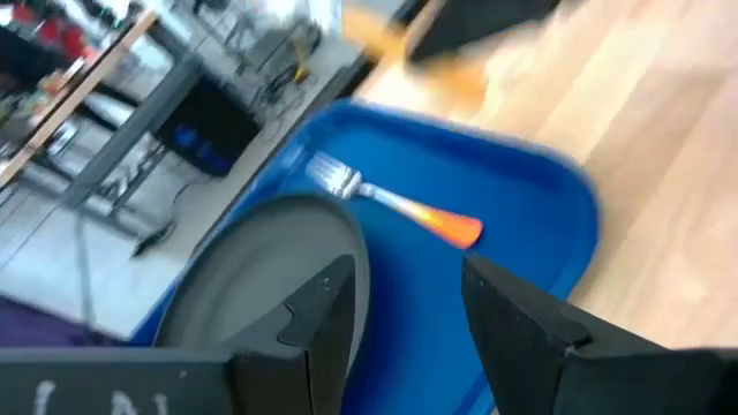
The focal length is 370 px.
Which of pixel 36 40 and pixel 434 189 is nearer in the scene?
pixel 434 189

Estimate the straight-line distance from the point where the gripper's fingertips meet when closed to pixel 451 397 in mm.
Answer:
166

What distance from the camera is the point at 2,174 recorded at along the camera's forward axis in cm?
243.3

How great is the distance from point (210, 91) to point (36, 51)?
1319mm

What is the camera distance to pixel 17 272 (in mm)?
3639

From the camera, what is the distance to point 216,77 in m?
2.474

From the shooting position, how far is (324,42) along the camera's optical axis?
299.7 cm

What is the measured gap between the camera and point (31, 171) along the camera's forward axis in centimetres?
280.1

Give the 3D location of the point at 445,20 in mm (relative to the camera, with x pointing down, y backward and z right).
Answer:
(-103, -199, 39)

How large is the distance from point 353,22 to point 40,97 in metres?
3.446

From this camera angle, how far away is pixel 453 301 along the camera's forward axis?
0.271 m

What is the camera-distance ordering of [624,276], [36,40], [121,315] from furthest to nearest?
[36,40] → [121,315] → [624,276]

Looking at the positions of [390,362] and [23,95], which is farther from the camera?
[23,95]

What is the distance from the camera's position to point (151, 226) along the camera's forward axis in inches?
110.60

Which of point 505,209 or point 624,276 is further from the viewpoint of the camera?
point 505,209

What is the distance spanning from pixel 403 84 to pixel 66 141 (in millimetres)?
3624

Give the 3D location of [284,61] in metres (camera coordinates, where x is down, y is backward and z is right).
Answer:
(-1.259, -3.117, -0.736)

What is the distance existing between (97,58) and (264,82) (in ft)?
3.692

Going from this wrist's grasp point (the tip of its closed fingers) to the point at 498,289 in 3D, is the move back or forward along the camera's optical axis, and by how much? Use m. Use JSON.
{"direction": "back", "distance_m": 0.029}

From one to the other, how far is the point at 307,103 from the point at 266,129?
1.214ft

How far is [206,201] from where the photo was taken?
260.9 centimetres

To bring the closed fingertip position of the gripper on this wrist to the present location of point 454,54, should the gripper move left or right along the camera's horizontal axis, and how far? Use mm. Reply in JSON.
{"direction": "right", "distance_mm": 36}

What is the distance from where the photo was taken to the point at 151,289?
7.644 feet

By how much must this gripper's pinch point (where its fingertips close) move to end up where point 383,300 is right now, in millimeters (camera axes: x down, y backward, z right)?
(53, -193, -1)

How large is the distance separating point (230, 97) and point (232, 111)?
9.4 cm

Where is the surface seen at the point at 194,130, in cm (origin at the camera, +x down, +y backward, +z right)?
(-53.5, -245.2, -117.3)

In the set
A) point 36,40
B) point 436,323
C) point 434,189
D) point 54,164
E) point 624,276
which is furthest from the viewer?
point 54,164
